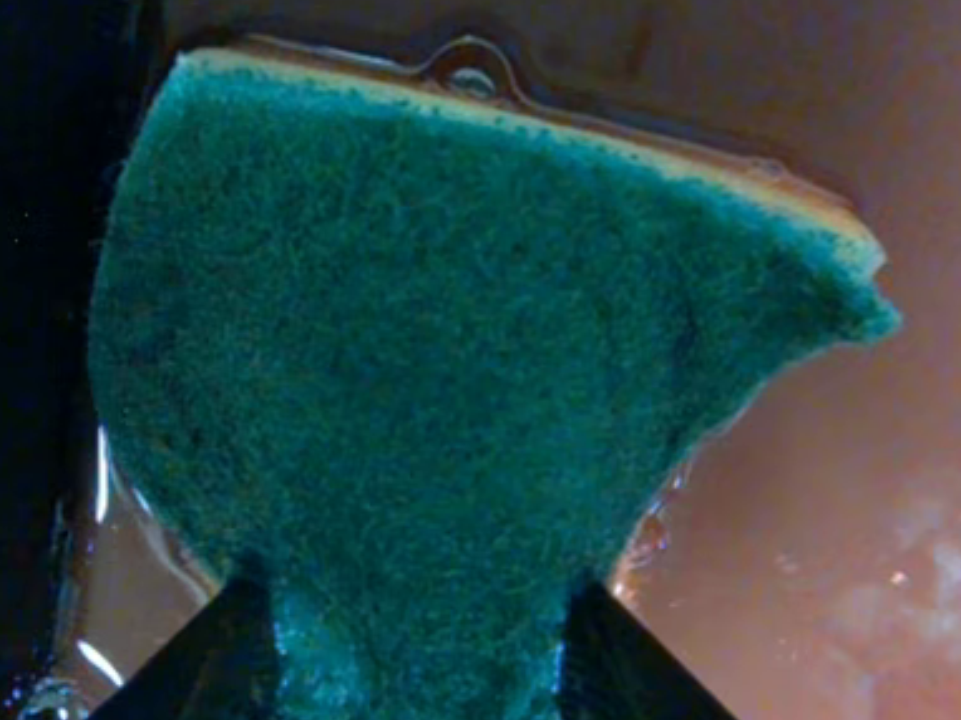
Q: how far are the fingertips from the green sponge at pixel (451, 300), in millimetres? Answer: I'd put it at 42 mm.
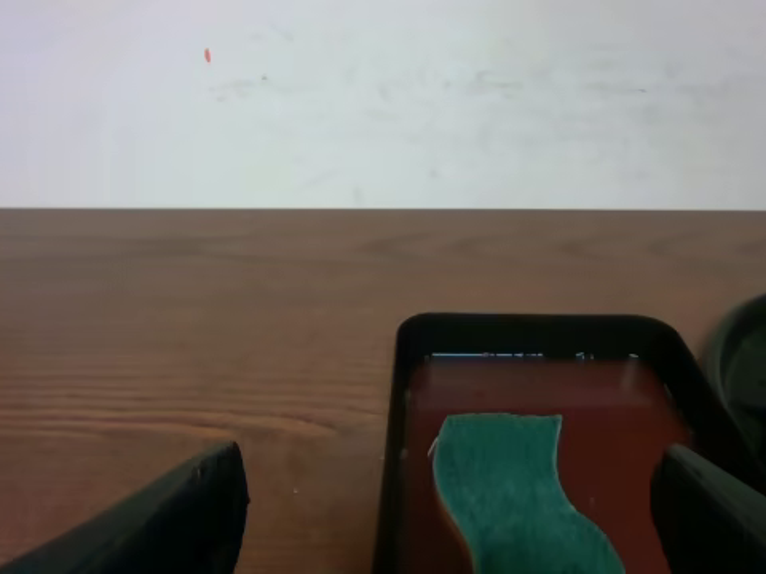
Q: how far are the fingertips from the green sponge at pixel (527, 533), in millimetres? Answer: I'd put it at 176 mm.
